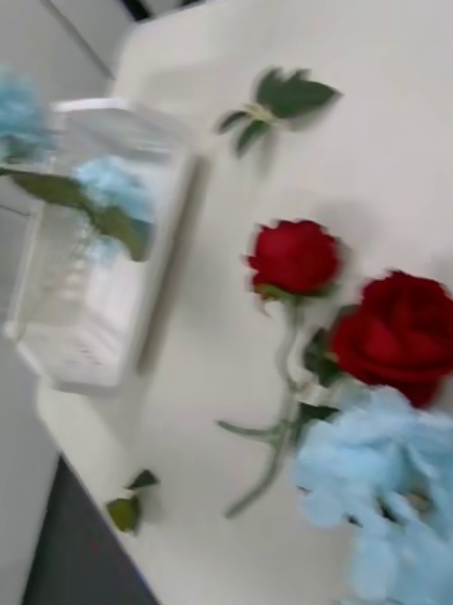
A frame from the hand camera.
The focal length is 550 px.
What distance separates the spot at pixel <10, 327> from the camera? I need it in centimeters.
Roughly 85.7 cm.
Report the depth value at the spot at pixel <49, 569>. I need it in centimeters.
Maybe 260.7 cm.
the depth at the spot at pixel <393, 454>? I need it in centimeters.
Approximately 33.2 cm.
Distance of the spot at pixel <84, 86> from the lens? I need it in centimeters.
About 224.8 cm from the camera.
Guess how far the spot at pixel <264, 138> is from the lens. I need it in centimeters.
Approximately 61.7 cm.
